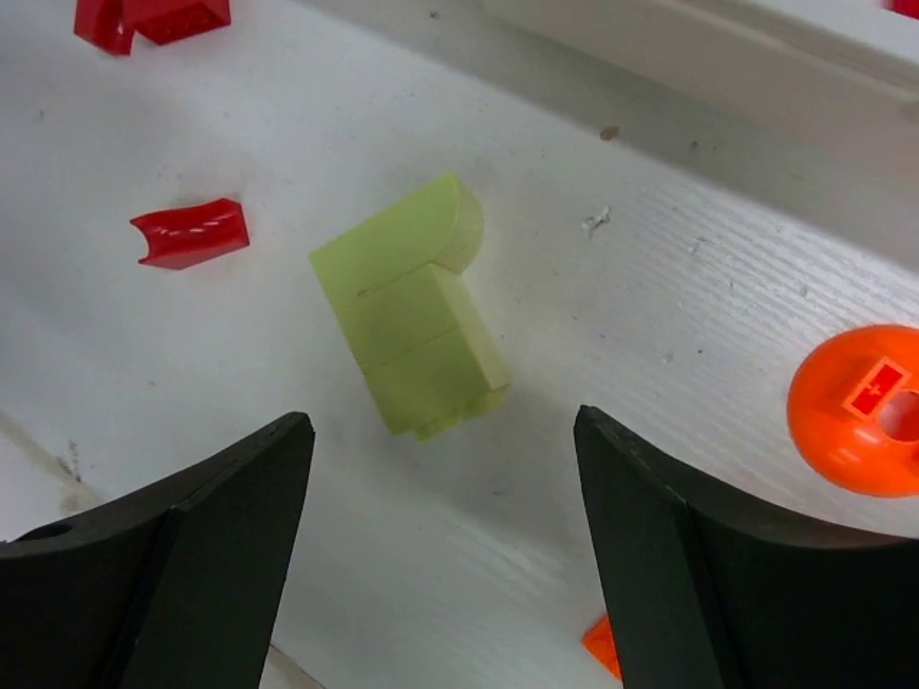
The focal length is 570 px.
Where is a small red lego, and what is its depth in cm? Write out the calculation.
Pixel: (193, 236)
Opposite edges: (148, 244), (245, 225)
Size in pixels = √((245 - 148)² + (244 - 225)²) = 99 px
Actual size ≈ 3.3 cm
Distance from the camera = focal length × actual size / size in pixels = 570 × 3.3 / 99 = 19.0 cm
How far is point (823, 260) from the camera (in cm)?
15.7
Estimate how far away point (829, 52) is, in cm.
10.6
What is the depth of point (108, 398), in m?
0.22
